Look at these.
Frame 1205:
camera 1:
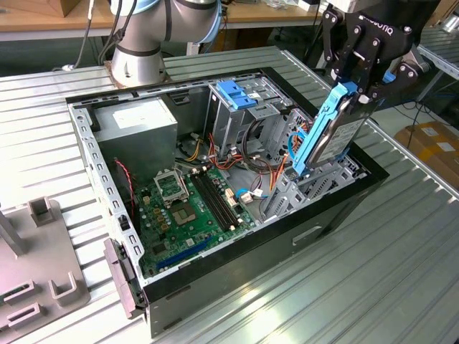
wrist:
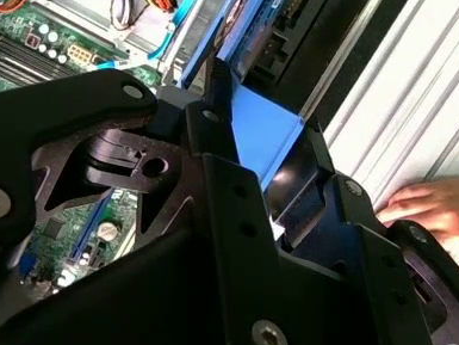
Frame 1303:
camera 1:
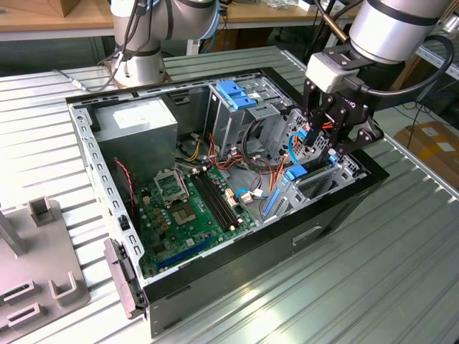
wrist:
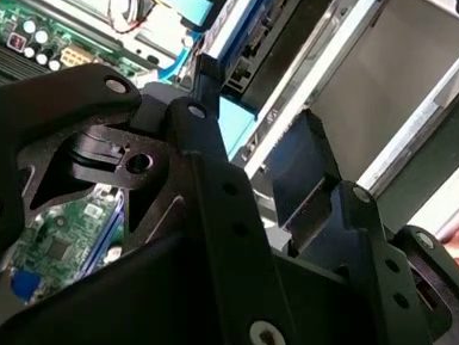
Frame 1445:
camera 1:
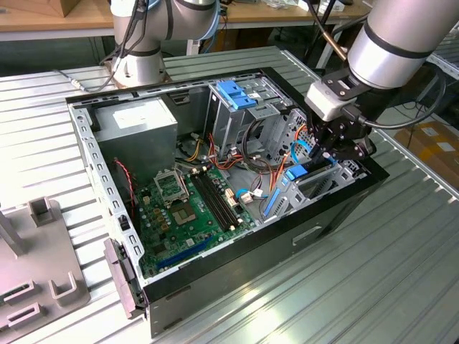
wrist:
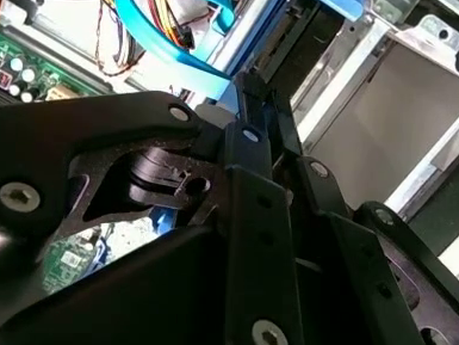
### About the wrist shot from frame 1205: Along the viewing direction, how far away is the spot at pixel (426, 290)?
11.4 centimetres.

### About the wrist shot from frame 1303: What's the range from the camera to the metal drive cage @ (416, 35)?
23.5 centimetres.

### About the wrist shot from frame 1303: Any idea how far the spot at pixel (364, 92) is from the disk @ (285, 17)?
11.5 centimetres.

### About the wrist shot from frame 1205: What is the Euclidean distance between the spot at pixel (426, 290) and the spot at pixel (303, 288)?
4.3 centimetres.

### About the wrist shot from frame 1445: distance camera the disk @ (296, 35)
16.2 centimetres.

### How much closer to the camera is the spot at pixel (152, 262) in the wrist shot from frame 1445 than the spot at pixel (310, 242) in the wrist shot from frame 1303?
4.5 centimetres.

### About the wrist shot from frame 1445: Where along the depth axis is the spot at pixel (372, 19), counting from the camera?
16.1 centimetres.

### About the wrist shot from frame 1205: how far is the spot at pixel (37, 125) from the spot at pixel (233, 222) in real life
3.9 centimetres.

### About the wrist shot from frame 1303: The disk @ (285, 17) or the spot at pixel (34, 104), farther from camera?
The disk @ (285, 17).

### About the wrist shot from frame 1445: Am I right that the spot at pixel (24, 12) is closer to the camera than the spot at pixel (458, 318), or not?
No.

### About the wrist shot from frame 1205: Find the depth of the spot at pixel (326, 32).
14.1 centimetres.

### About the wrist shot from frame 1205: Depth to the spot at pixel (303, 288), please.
8.7 centimetres.

